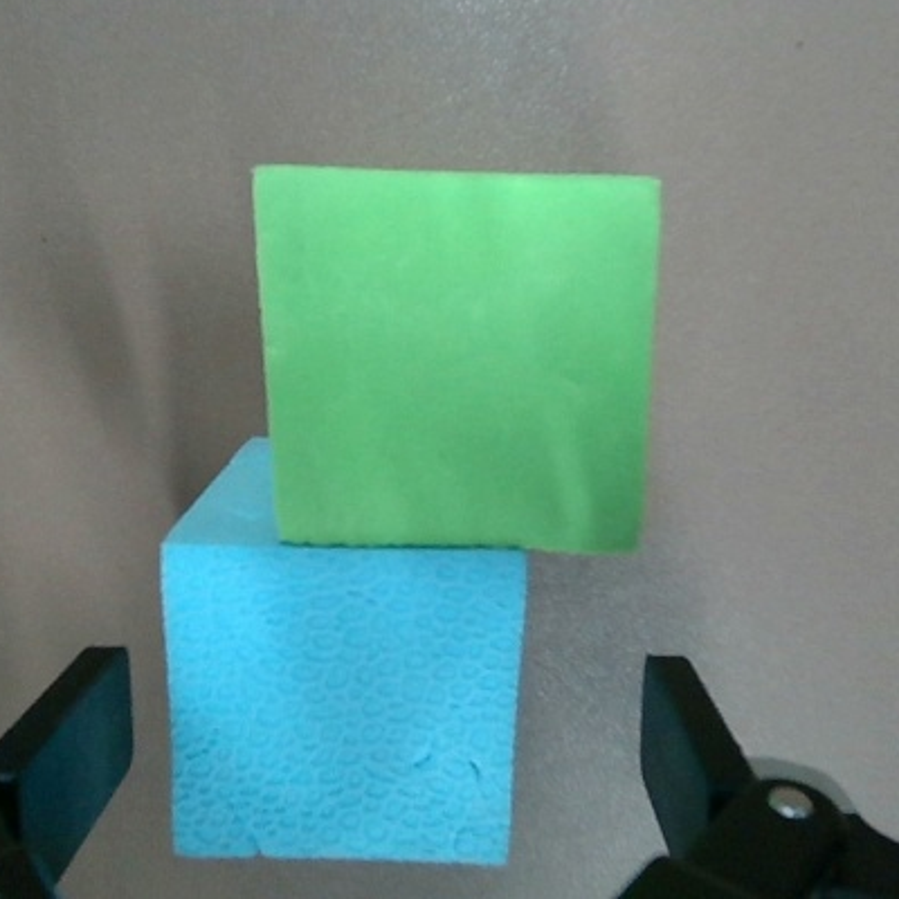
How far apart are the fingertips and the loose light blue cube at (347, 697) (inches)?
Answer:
0.9 inches, roughly.
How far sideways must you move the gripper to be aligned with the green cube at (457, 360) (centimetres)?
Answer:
Roughly 1.3 centimetres right.
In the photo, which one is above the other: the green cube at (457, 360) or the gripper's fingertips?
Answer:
The green cube at (457, 360) appears above the gripper's fingertips in the photo.
